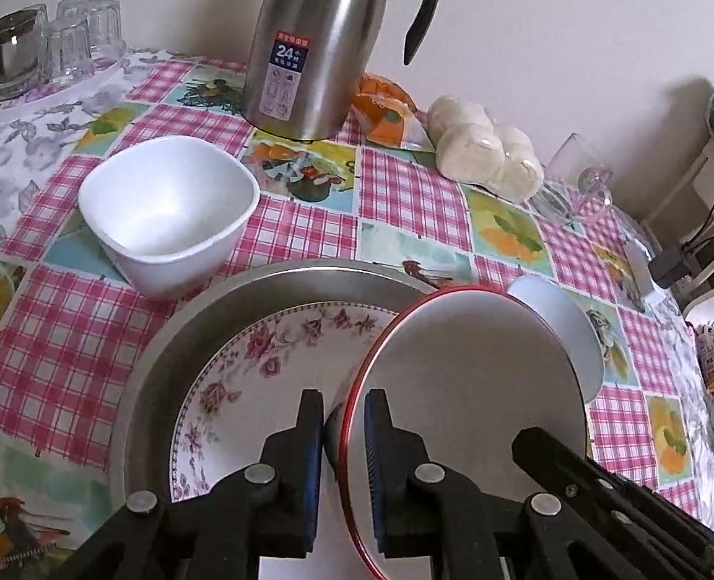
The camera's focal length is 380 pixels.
Report the depth value at the surface at (59, 341). 18.8 cm.
Report the depth value at the surface at (394, 58). 49.2 cm.
Report the depth value at the surface at (334, 101). 37.2 cm.
